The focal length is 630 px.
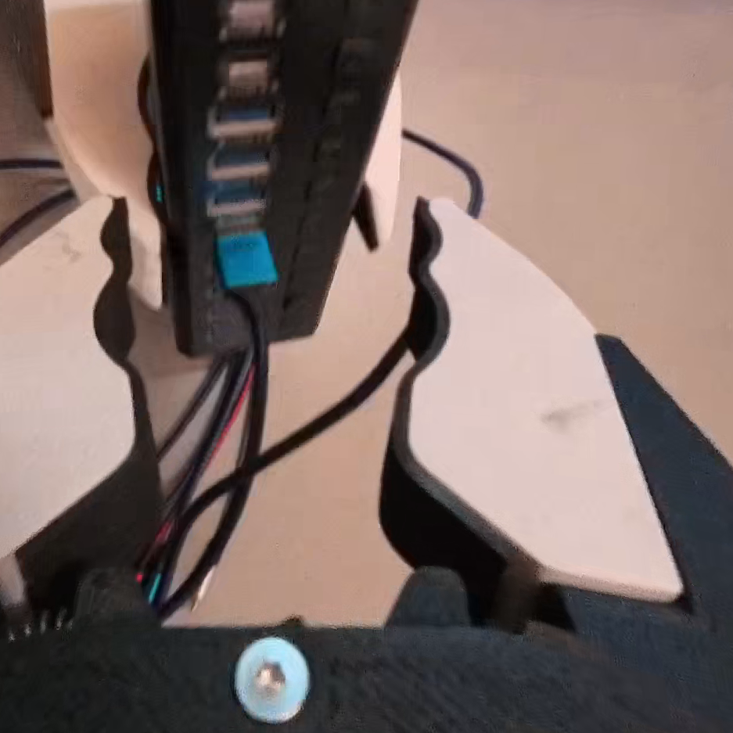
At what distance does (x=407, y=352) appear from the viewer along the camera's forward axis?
30.9 centimetres

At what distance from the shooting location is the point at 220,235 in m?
0.143

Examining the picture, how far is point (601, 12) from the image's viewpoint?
13.72 inches

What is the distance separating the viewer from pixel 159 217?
0.147m

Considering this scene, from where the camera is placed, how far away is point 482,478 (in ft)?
0.253

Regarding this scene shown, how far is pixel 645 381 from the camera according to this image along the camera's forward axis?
91mm

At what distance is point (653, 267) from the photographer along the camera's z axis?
14.44 inches

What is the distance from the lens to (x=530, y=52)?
33.4cm

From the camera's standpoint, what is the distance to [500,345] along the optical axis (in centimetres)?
9.3
